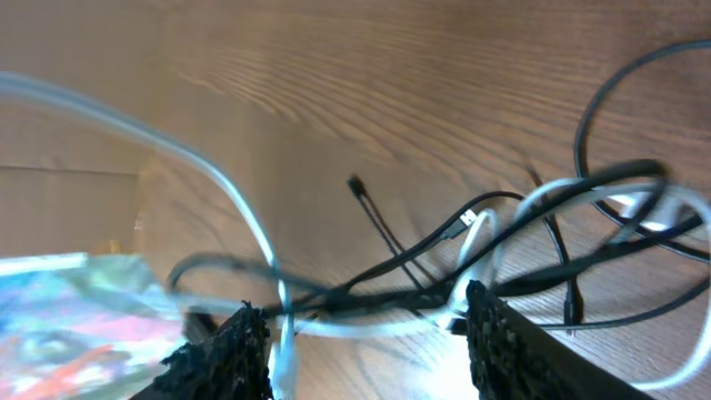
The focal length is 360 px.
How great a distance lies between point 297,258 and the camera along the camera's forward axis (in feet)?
1.619

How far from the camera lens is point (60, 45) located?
686 millimetres

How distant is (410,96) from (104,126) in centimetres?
73.1

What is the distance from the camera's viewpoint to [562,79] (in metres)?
0.285

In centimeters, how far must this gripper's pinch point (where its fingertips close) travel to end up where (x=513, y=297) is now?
25.7

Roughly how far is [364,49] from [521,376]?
0.412m

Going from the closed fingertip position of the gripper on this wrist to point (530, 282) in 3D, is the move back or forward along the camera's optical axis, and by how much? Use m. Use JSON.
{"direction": "forward", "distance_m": 0.202}

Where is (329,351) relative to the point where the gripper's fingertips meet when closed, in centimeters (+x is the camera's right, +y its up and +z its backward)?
(-2.8, -15.7, -35.5)

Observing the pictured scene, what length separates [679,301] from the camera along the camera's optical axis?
0.775 feet

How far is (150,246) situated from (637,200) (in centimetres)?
90.9

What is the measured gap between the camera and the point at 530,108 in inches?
11.80

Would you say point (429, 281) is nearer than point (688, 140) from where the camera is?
No

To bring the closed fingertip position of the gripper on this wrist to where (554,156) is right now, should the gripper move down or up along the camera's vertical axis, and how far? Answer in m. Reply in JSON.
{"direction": "up", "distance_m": 0.069}

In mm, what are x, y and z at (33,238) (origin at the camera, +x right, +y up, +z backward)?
(-693, -87, -777)

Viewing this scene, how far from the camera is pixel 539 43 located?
0.296 m

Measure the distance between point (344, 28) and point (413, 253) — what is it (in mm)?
286

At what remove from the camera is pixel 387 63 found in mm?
399

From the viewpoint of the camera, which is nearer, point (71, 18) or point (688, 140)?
point (688, 140)

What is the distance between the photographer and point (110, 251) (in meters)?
0.896

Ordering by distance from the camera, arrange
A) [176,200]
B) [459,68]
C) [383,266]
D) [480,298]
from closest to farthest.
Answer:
[480,298]
[459,68]
[383,266]
[176,200]

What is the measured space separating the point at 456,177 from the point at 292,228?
24.8cm

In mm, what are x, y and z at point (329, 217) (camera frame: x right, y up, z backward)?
(-28, -24, -454)

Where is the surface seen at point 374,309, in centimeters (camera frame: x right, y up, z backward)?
(2.6, -12.4, -40.4)

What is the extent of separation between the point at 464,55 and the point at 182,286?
26.38 inches

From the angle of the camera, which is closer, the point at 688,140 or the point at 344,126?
the point at 688,140

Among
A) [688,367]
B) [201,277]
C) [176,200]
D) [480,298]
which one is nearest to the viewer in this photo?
[480,298]

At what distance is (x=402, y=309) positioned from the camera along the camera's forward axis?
379 millimetres
